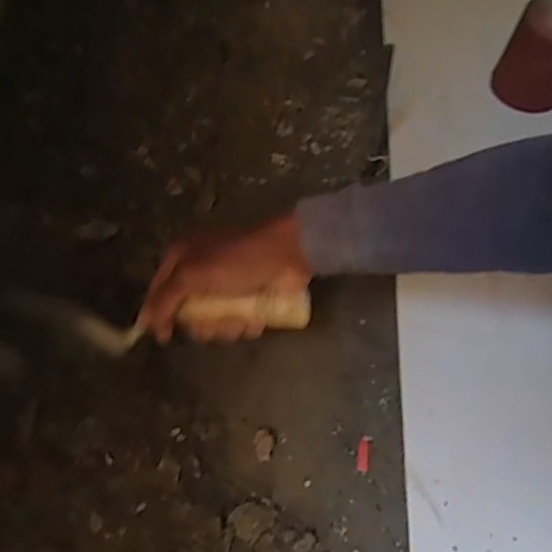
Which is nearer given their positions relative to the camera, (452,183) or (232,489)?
(452,183)

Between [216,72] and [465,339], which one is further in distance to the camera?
[216,72]

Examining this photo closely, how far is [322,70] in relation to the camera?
79.9 centimetres

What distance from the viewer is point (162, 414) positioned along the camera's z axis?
0.52 meters

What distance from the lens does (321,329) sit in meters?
0.59

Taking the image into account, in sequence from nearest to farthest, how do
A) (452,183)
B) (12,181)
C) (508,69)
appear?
(452,183) < (12,181) < (508,69)

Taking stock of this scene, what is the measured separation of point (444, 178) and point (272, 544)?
1.078ft

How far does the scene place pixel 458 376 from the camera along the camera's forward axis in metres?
0.55

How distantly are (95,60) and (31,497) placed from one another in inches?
21.27

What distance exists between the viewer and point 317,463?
523 mm

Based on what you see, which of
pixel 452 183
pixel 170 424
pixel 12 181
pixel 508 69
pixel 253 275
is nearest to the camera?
pixel 452 183

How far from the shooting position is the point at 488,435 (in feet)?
1.74

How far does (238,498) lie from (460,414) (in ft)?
0.70

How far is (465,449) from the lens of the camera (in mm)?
522

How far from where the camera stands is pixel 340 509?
19.88 inches

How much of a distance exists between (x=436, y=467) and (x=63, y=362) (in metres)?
0.34

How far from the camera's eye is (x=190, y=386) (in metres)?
0.54

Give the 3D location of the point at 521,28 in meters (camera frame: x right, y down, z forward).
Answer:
(0.281, -0.284, 0.676)

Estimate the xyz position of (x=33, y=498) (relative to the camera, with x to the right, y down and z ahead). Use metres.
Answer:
(-0.201, 0.184, 0.488)

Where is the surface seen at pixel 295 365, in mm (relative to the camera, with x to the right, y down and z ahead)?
(19, 85, 565)

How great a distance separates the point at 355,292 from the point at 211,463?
0.717 ft

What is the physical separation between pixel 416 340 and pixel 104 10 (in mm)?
600

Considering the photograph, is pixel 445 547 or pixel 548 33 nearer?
pixel 445 547
